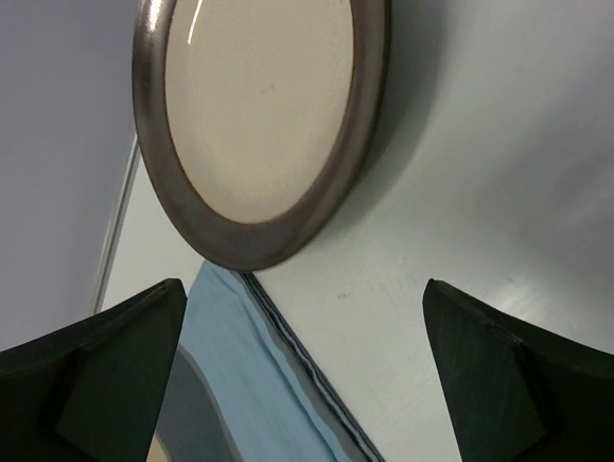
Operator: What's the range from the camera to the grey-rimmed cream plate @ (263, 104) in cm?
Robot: 26.0 cm
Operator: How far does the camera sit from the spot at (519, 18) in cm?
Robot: 15.7 cm
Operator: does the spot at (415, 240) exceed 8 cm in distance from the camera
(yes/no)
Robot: yes
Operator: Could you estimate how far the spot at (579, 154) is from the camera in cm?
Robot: 14.9 cm
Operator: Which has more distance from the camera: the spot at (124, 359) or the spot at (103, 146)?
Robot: the spot at (103, 146)
